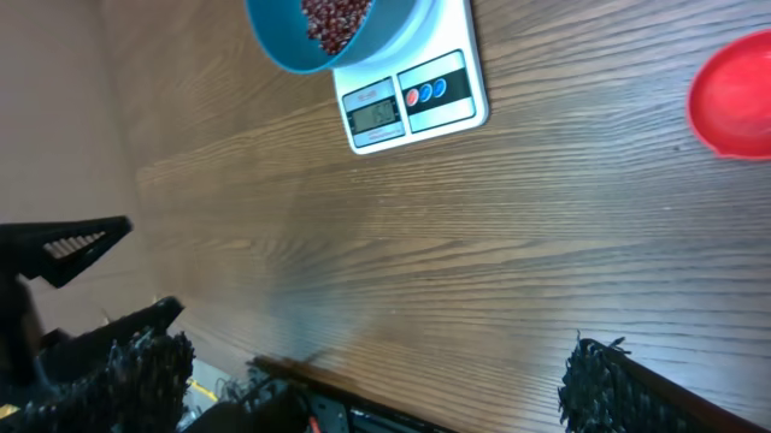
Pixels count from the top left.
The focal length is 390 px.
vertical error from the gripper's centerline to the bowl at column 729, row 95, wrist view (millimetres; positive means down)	-42
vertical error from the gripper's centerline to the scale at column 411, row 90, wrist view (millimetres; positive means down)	-28
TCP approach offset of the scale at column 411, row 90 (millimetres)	292
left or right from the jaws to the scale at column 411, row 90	right
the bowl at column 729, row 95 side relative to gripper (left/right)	right
